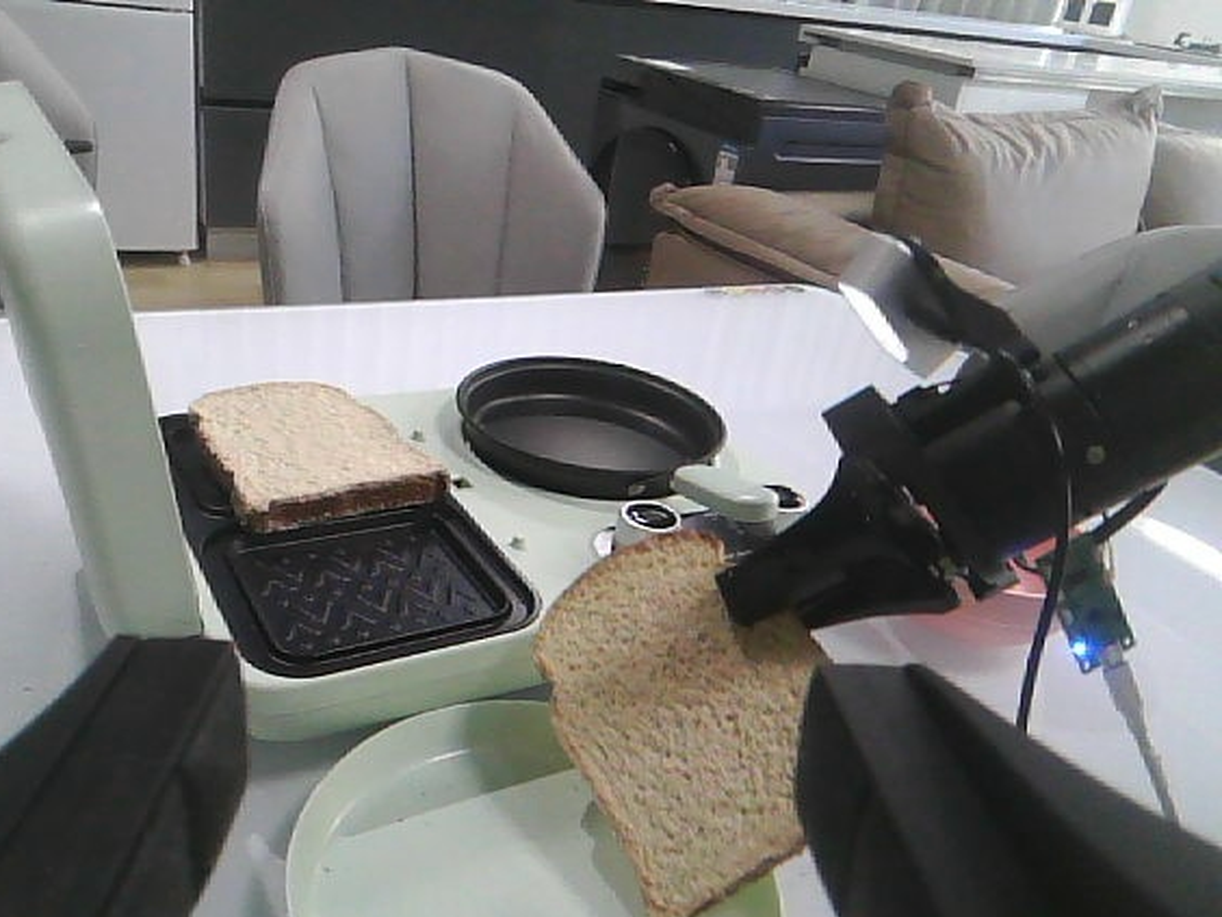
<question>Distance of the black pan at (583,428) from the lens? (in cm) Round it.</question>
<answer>67 cm</answer>
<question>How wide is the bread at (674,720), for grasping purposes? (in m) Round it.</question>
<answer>0.10 m</answer>
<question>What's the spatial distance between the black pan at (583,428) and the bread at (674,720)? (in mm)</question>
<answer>307 mm</answer>
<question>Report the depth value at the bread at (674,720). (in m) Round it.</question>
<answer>0.39 m</answer>
